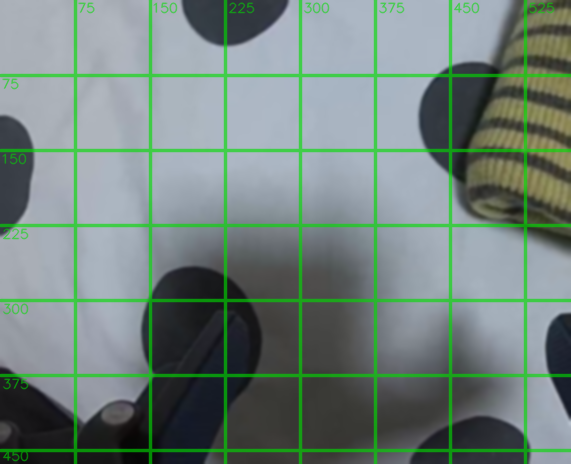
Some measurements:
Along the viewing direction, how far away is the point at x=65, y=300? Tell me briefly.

Estimated at 0.211 m.

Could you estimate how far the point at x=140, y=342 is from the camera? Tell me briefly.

Approximately 0.214 m.

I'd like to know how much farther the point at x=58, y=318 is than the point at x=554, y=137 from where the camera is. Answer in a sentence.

That's about 0.033 m.

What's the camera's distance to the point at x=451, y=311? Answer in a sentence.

It's roughly 0.197 m from the lens.

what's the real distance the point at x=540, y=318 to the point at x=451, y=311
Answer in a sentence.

It comes to 0.046 m.

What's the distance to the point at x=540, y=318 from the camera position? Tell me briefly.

0.195 m from the camera.

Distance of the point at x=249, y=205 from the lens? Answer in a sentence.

The camera is 0.205 m from the point at x=249, y=205.

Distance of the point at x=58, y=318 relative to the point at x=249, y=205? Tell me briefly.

Looks like 0.116 m.

